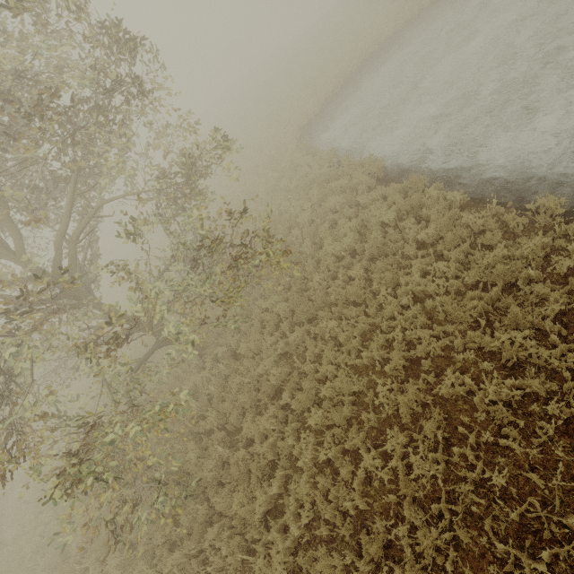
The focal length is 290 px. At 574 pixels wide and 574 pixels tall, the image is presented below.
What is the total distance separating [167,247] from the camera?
879cm

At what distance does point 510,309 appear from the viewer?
5.25 metres

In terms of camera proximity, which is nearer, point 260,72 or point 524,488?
point 524,488

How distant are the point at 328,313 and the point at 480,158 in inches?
260

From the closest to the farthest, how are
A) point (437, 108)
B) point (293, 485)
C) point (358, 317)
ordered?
point (293, 485), point (358, 317), point (437, 108)

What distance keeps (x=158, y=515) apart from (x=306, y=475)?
5313 mm

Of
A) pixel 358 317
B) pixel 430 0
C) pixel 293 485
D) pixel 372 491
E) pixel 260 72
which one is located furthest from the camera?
pixel 260 72

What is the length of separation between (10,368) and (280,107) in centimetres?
2429

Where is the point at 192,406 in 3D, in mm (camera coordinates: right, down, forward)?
(-3068, 3882, 9305)

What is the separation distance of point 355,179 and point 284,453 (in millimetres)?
9555

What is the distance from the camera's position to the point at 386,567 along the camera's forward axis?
4543 mm

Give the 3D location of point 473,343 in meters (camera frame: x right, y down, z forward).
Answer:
(3.58, 1.07, 5.49)

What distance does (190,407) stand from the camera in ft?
31.0

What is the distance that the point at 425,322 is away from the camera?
671 cm

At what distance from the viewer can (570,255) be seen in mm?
5777

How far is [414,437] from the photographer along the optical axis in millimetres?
5578

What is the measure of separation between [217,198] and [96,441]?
16649 mm

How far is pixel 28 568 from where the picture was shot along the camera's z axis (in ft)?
33.7

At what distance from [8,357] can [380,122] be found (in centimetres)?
1531

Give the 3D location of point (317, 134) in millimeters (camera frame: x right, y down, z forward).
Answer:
(1781, -8800, 16516)

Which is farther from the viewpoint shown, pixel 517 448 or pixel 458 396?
pixel 458 396

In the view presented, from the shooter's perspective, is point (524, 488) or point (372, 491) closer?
point (524, 488)
